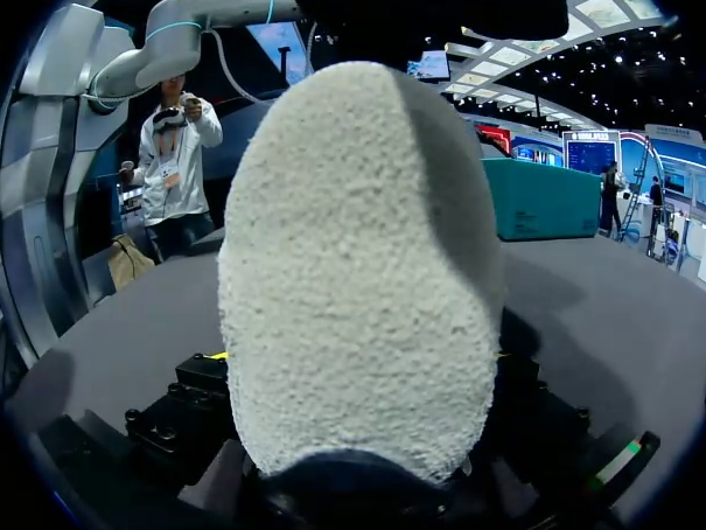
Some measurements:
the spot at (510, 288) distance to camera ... 21.8cm.
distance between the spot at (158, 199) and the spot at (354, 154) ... 125.8cm.
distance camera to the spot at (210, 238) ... 49.5cm.
